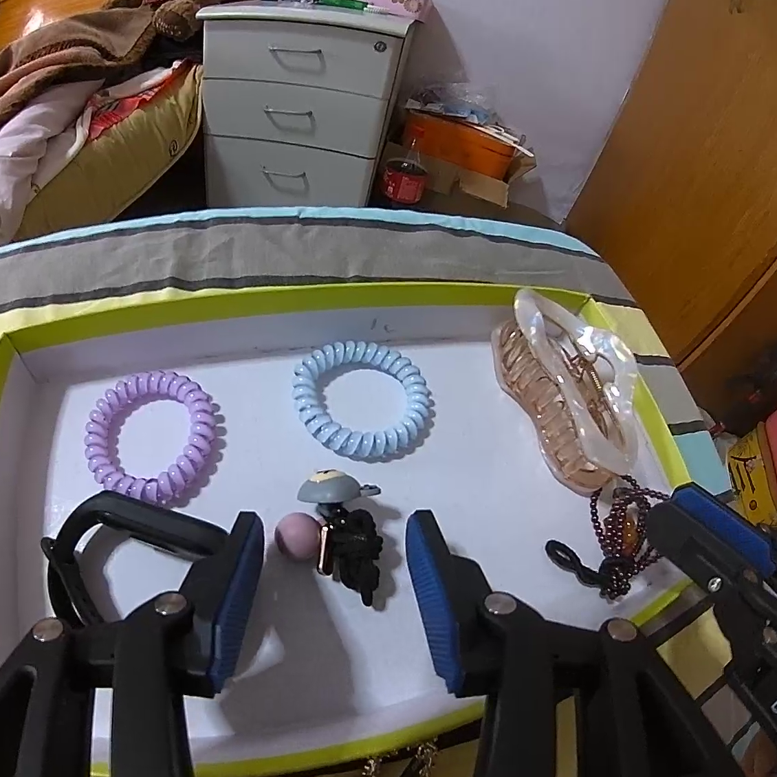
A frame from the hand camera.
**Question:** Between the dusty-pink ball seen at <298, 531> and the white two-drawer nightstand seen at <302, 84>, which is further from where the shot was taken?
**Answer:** Farther: the white two-drawer nightstand

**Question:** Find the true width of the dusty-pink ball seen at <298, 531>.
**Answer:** Somewhere near 0.6 inches.

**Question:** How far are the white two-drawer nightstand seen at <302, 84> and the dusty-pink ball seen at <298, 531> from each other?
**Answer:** Roughly 33.2 inches in a straight line.

